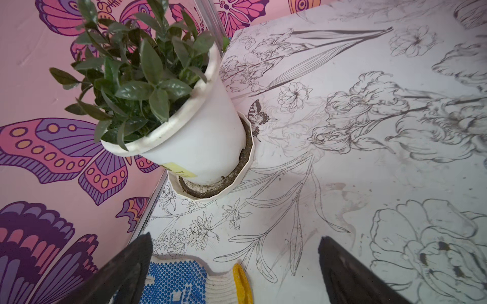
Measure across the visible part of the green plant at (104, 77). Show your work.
Physical size ≈ 13.2 cm
Edge pixels: (70, 112), (165, 17)
Size in the image = √((165 − 70)² + (112 − 17)²) = 134 px
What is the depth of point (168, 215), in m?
0.287
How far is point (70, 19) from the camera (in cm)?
24.9
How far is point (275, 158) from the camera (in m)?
0.256
